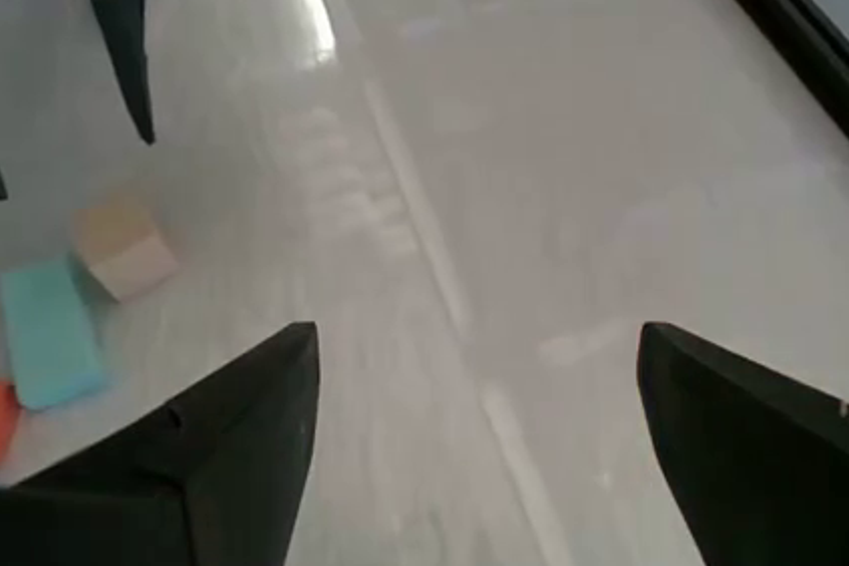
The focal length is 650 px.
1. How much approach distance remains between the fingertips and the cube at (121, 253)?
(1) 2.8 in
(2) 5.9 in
2
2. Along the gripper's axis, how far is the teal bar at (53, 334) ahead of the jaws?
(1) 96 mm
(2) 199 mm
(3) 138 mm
3
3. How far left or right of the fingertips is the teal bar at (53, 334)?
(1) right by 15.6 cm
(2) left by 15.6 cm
2
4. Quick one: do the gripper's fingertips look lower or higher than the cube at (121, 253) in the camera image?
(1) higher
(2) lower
2
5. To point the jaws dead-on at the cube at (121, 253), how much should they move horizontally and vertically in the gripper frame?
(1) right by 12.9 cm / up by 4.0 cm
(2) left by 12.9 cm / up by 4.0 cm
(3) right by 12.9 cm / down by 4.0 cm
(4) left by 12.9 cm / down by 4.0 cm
4
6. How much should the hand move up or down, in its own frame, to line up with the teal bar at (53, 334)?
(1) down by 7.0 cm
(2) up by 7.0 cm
1
